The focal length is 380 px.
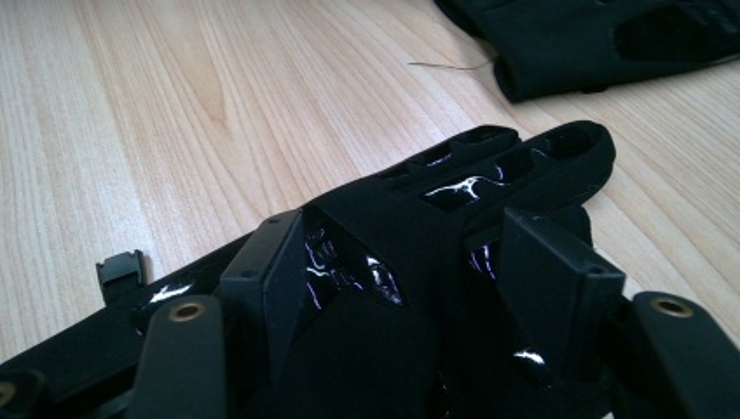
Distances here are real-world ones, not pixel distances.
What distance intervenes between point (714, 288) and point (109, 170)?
22.0 centimetres

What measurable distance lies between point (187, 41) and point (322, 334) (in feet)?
0.512

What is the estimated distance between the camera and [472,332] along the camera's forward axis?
103mm

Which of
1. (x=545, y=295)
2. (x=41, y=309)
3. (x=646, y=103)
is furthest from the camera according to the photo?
(x=646, y=103)

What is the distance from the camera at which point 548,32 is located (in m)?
0.164

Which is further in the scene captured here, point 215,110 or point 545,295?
point 215,110

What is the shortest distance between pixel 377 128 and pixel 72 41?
15.0cm

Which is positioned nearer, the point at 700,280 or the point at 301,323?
the point at 301,323

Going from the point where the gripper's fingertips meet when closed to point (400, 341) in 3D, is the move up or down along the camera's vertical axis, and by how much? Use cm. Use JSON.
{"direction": "down", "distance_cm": 3.0}

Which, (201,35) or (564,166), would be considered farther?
(201,35)

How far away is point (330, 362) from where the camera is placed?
89mm

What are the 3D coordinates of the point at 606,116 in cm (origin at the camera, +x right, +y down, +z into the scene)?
(10.1, -3.9, 16.0)

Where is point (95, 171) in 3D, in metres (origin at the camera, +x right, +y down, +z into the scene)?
(-0.104, -0.014, 0.143)

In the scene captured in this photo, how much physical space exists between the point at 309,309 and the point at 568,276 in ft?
0.196

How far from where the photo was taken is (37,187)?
13.9 cm

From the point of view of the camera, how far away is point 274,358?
0.070 meters

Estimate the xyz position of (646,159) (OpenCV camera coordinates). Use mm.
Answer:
(111, -20, 150)

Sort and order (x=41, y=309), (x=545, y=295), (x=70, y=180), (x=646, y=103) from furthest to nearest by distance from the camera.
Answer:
(x=646, y=103) → (x=70, y=180) → (x=41, y=309) → (x=545, y=295)

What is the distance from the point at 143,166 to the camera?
0.144 metres

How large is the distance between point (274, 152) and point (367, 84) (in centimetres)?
5.1

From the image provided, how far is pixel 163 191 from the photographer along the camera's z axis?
0.457 ft

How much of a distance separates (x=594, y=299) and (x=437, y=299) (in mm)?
50

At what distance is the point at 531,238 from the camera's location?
0.080 m

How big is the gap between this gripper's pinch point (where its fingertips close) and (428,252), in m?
0.012

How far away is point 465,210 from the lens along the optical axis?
0.393 ft

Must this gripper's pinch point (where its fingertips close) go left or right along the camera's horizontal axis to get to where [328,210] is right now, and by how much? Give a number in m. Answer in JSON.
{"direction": "left", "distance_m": 0.022}

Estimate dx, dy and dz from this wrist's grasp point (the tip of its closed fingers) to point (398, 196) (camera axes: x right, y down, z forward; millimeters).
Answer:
(1, -11, 14)
